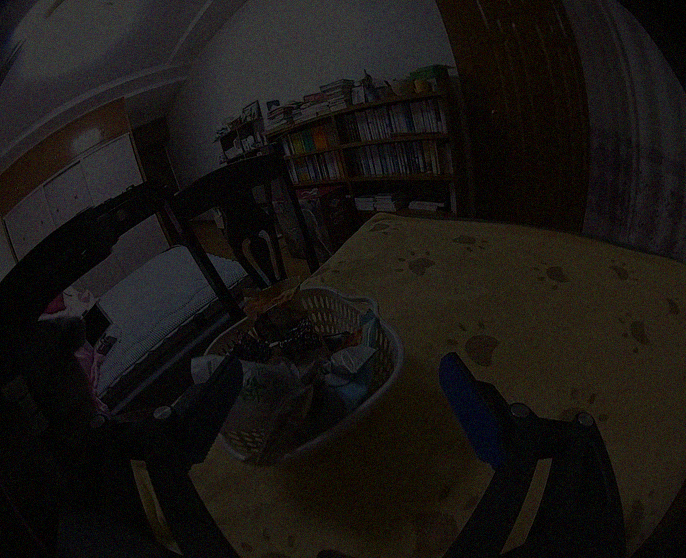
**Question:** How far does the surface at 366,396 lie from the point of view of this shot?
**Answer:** Looks like 0.185 metres.

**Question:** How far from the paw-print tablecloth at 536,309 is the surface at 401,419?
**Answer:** It's about 0.218 metres.

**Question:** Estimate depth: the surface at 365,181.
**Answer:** The camera is 1.922 metres from the surface at 365,181.

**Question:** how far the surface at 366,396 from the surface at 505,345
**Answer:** Roughly 0.173 metres in a straight line.

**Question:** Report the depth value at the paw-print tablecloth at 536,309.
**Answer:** About 0.265 metres.

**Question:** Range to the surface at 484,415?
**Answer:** Roughly 0.071 metres.

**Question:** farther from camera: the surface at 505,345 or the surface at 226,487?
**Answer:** My answer is the surface at 505,345.

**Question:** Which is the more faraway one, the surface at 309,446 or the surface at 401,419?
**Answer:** It's the surface at 401,419.

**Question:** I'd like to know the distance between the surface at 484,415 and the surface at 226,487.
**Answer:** Approximately 0.235 metres.

